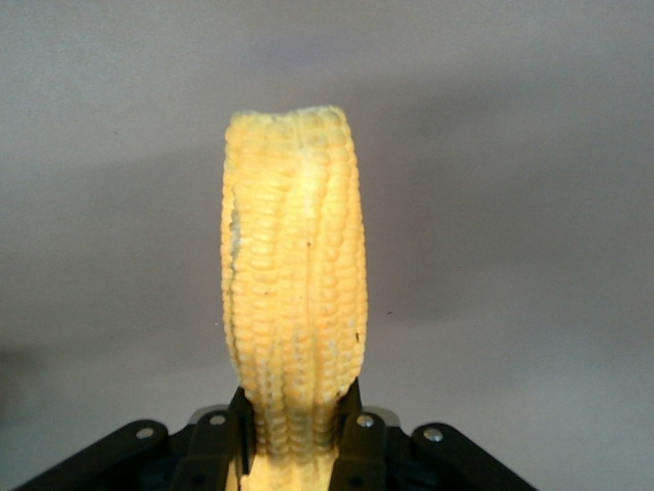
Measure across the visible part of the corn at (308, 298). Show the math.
Physical size ≈ 4.4 cm
Opposite edges: (223, 303), (365, 296)
Size in the image = √((365 − 223)² + (303 − 296)²) = 142 px
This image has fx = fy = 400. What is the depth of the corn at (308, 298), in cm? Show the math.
Depth = focal length × physical size / size in the image = 400 × 4.4 / 142 = 12.4 cm
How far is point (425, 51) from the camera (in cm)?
23.3
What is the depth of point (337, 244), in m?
0.12
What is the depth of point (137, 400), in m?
0.33
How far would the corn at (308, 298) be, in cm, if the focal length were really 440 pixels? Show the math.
Depth = focal length × physical size / size in the image = 440 × 4.4 / 142 = 13.6 cm
